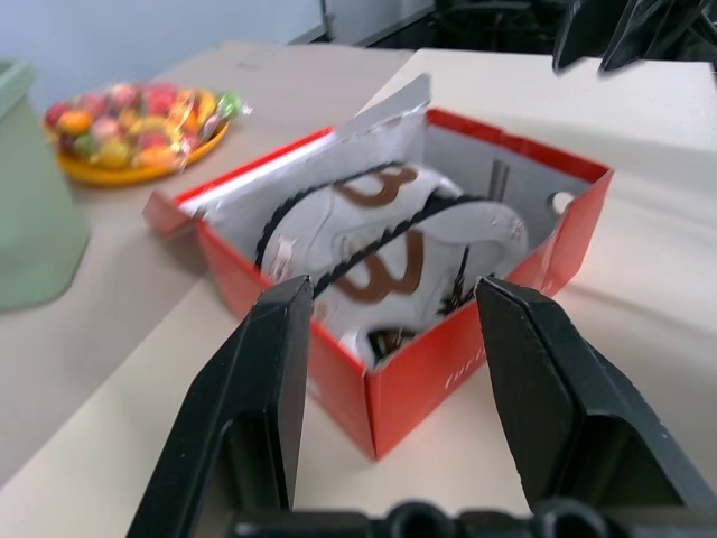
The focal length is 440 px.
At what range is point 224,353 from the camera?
7.0 cm

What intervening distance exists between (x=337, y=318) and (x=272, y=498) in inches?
6.35

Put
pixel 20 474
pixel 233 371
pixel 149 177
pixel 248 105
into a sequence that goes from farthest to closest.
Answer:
1. pixel 248 105
2. pixel 149 177
3. pixel 20 474
4. pixel 233 371

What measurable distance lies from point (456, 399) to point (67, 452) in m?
0.210

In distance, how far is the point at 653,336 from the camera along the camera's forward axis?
258mm

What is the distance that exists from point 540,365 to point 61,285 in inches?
14.00

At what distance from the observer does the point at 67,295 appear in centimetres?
33.3

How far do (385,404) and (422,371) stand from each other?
2.3cm

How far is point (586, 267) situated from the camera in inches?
11.96

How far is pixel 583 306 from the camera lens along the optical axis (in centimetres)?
28.0

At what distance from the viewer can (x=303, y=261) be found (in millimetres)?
268

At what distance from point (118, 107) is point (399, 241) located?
0.386 m

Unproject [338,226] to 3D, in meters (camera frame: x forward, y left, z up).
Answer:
(0.278, 0.012, 0.028)

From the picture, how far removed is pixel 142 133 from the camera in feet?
1.481

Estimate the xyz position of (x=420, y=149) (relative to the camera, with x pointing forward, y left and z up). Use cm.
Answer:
(35.0, -4.9, 9.6)

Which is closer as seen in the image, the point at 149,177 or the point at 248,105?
the point at 149,177

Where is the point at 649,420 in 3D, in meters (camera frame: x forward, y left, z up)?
(0.062, -0.041, -0.021)

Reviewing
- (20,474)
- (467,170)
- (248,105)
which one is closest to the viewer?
(20,474)

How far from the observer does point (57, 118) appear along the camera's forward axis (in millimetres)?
460

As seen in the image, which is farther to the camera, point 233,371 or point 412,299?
point 412,299

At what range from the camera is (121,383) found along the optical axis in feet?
0.869

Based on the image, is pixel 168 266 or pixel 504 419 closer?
pixel 504 419

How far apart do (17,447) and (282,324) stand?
0.847ft
